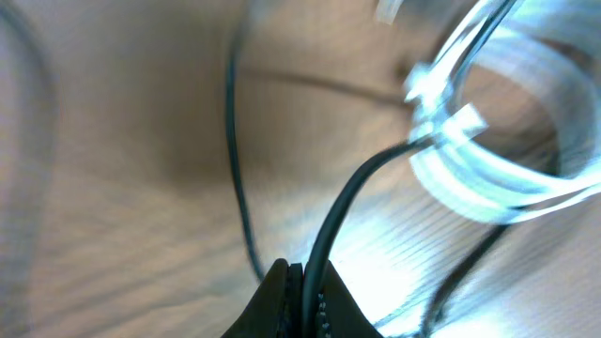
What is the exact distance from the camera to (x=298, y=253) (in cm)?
17.9

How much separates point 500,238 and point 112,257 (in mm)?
231

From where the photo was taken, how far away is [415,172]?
182 mm

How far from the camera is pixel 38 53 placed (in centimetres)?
17.4

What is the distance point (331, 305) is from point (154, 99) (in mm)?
161

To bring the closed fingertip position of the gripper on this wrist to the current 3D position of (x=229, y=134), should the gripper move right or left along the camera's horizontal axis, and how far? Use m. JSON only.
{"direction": "left", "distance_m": 0.042}

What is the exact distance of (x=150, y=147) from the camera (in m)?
0.176

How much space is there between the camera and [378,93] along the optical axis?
18.1cm

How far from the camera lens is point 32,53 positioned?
174 mm

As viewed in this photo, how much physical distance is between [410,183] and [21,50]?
23.9 centimetres

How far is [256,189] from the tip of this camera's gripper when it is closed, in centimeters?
9.0

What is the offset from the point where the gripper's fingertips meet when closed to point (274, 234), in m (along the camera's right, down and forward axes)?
(-0.015, 0.004, 0.084)

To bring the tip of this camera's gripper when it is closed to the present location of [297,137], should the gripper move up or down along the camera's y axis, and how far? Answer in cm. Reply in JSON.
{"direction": "up", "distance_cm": 5.2}

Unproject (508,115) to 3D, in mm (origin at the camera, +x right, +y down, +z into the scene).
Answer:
(125, -33, 184)

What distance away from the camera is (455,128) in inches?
7.13

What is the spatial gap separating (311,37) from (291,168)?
3.10 inches

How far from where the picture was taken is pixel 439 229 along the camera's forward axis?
182 mm

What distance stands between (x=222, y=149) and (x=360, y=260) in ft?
0.342

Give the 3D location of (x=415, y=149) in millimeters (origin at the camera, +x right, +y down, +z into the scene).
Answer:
(67, -12, 182)

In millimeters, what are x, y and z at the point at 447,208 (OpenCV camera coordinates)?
(87, 24, 183)

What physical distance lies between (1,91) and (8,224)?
77mm

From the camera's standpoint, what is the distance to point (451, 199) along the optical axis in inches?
7.19
